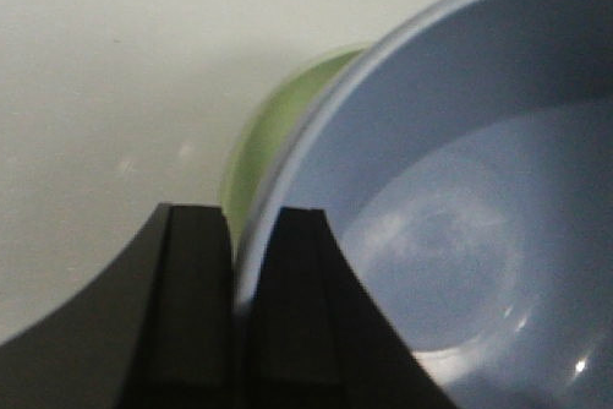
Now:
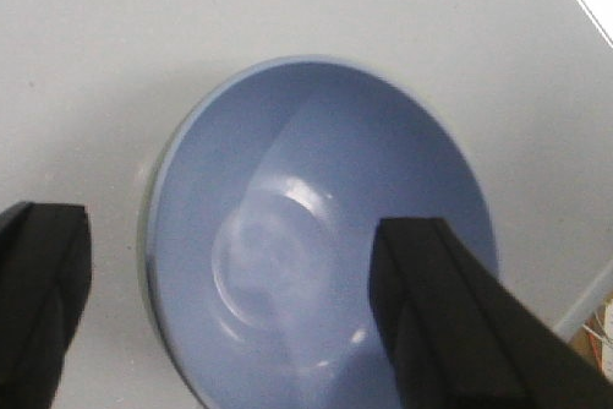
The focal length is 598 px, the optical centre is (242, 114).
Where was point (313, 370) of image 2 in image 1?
hidden
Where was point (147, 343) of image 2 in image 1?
hidden
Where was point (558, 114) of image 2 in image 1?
hidden
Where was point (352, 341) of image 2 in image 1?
hidden
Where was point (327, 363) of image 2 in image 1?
hidden
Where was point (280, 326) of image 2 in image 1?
hidden
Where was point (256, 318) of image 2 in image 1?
hidden
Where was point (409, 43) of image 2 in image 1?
hidden
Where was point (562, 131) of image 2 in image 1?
hidden
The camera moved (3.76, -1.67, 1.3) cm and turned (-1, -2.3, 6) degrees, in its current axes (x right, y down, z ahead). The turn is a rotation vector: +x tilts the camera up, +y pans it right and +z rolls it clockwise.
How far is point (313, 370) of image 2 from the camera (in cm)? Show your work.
In image 1: hidden, so can't triangulate
Depth: about 23.7 cm
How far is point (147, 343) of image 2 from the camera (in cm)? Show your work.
In image 1: hidden, so can't triangulate
Depth: about 25.1 cm
